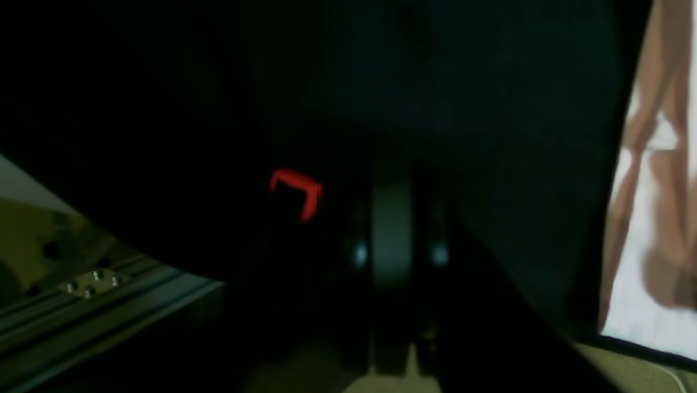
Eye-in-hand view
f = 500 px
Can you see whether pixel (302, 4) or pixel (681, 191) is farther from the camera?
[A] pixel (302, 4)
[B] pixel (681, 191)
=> [A] pixel (302, 4)
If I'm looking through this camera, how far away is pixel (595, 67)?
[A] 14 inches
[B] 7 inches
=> [B] 7 inches
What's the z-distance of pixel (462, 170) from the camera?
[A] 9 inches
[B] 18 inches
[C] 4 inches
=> [A] 9 inches
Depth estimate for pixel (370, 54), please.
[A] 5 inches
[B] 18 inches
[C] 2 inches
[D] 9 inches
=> [D] 9 inches
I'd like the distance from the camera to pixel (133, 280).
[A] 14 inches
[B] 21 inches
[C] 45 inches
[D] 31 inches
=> [B] 21 inches
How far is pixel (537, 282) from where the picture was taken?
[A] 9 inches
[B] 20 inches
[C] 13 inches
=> [A] 9 inches
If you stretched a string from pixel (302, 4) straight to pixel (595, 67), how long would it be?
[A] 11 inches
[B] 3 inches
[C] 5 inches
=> [C] 5 inches
